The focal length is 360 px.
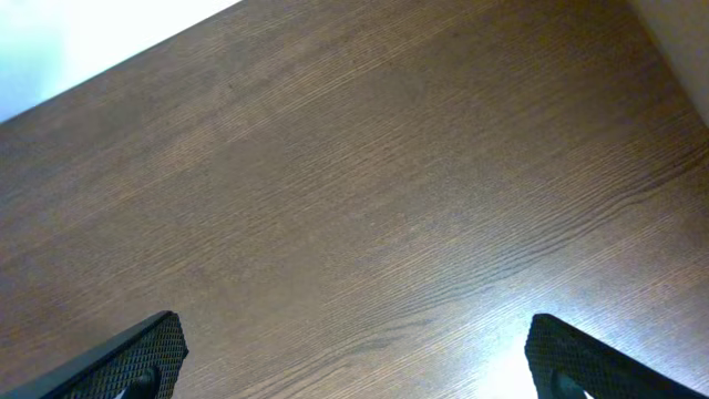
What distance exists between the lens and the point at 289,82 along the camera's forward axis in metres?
0.407

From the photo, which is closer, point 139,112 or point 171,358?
point 171,358

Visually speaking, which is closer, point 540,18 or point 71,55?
point 71,55

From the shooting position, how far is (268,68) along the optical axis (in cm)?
40.9

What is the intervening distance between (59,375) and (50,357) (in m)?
0.442

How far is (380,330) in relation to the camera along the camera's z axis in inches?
14.93

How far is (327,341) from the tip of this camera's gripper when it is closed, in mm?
308

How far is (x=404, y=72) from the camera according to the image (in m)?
0.406

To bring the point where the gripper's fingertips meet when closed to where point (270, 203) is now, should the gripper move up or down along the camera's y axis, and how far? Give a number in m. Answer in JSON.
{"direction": "up", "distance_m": 0.029}

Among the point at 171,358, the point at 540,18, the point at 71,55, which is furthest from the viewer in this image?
the point at 540,18

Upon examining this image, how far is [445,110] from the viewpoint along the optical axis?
401 mm

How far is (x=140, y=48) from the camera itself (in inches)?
15.96

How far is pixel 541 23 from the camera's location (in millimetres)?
409

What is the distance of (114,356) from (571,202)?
1.408 ft

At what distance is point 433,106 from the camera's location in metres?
0.402

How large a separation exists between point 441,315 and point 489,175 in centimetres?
15.9

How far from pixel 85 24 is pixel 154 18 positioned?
6.3 cm

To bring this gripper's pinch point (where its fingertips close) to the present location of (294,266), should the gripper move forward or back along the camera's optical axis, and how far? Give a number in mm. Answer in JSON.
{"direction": "forward", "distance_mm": 292}

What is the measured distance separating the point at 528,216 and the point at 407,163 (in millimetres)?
144

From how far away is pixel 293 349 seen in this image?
0.379m

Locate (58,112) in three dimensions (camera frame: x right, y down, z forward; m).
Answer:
(-0.336, -0.098, 0.407)

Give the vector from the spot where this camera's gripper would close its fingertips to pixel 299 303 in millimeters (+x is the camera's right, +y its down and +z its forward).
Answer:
(-55, 77, 288)

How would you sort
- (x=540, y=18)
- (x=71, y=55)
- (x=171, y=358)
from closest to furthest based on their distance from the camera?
(x=171, y=358) < (x=71, y=55) < (x=540, y=18)

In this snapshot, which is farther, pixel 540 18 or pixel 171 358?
pixel 540 18

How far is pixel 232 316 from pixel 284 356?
0.070 m

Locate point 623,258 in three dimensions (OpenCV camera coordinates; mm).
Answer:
(292, 65, 382)

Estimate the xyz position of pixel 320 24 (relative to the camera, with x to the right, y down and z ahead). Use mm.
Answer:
(-35, -200, 413)
